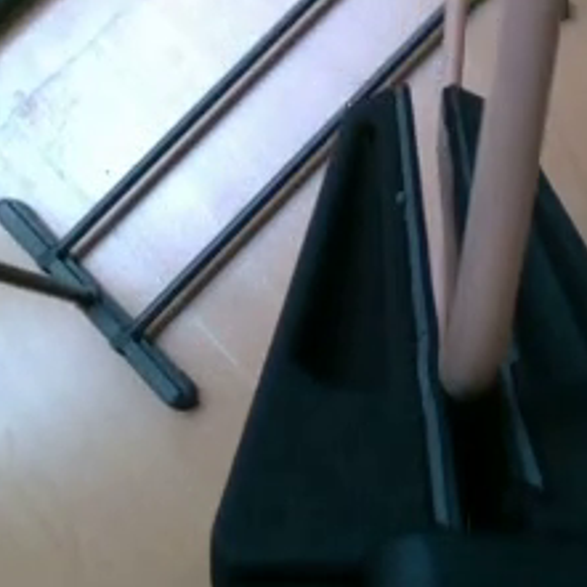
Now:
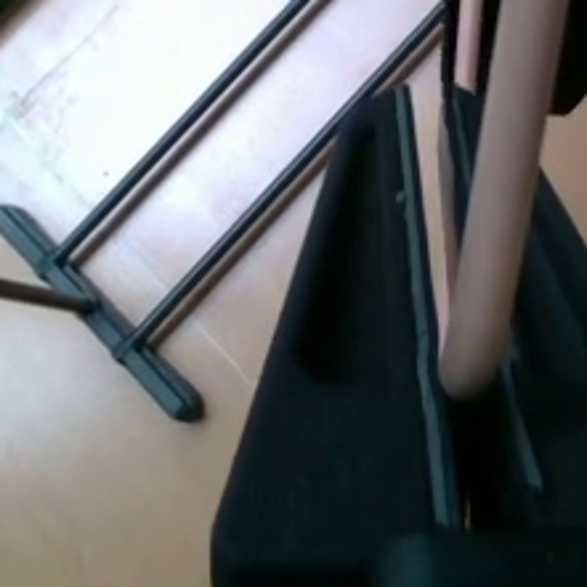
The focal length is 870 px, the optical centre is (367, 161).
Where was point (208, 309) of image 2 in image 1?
[205, 302]
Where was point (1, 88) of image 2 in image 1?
[6, 88]
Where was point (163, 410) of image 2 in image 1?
[160, 399]
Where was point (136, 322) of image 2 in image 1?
[135, 314]
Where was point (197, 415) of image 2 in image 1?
[193, 403]
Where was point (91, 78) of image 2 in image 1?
[95, 80]
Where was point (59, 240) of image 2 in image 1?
[61, 234]
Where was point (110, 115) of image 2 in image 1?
[112, 115]
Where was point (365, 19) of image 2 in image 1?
[359, 30]
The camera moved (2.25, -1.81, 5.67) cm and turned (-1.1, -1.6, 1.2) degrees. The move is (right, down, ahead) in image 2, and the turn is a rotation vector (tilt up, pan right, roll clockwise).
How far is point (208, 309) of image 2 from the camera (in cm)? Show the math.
In image 1: (205, 302)
Lens distortion: small
With the camera's turn undone = (205, 302) rotated by (1.1, 1.6, -1.2) degrees = (233, 287)
Disparity in x = 233 - 208 = 25 px
Pixels from centre = 233 - 367 = -134 px
Depth = (focal length × move right - pixels from centre × move ahead) / disparity = (870 × 2.25 - (-134) × 5.67) / 25 = (1957.5 - (-759.78)) / 25 = 2717.28 / 25 = 108.7 cm
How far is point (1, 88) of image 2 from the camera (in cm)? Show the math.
In image 1: (6, 88)
Lens distortion: small
With the camera's turn undone = (6, 88) rotated by (1.1, 1.6, -1.2) degrees = (32, 79)
Disparity in x = 32 - 1 = 31 px
Pixels from centre = 32 - 367 = -335 px
Depth = (focal length × move right - pixels from centre × move ahead) / disparity = (870 × 2.25 - (-335) × 5.67) / 31 = (1957.5 - (-1899.45)) / 31 = 3856.95 / 31 = 124.4 cm
